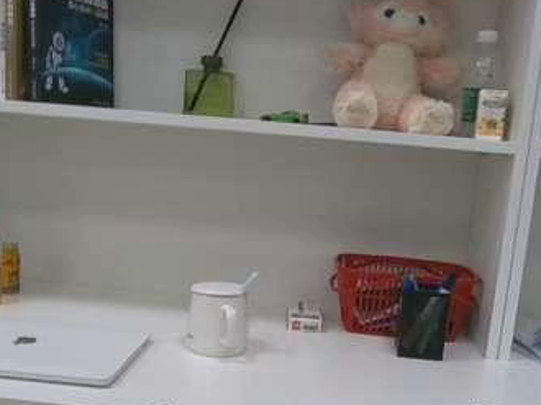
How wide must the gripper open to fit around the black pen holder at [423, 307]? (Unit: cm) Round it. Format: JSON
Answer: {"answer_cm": 8}
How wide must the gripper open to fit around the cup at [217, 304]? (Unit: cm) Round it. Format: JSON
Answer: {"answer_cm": 8}
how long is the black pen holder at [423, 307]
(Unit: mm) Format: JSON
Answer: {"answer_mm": 112}
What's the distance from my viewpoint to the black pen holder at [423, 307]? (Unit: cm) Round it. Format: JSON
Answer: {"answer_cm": 99}
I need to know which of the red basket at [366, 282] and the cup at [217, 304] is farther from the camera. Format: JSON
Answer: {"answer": "red basket"}
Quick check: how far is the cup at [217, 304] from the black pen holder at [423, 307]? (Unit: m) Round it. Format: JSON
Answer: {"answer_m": 0.32}
